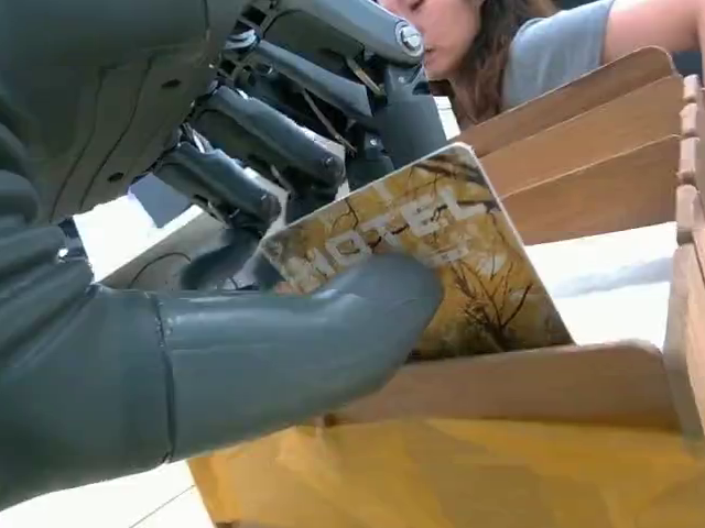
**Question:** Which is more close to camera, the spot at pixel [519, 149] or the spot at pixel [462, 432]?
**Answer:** the spot at pixel [462, 432]

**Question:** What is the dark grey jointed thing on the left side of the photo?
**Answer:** It is a robotic hand with a thumb and several fingers.

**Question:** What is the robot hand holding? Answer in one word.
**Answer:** Card

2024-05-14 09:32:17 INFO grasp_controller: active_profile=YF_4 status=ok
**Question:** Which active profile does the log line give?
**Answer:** The log line gives the active profile as YF_4.

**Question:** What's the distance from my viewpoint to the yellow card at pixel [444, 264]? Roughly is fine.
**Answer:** about 99 millimeters

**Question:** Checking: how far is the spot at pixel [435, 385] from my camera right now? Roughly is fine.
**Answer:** about 108 millimeters

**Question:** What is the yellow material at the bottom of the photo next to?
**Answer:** It is just below the wooden slats, against the front of the wooden object.

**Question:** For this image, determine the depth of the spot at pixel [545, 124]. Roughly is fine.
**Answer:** about 212 millimeters

